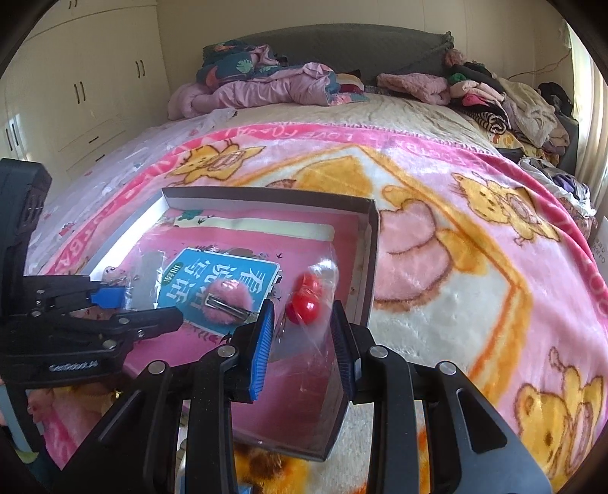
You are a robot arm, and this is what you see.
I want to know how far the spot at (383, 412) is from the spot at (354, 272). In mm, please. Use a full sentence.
The vector from the spot at (383, 412) to the spot at (354, 272) has a length of 164mm.
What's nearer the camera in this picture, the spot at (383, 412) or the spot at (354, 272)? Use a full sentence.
Comparing the spot at (383, 412) with the spot at (354, 272), the nearer to the camera is the spot at (383, 412).
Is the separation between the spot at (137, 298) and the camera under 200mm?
yep
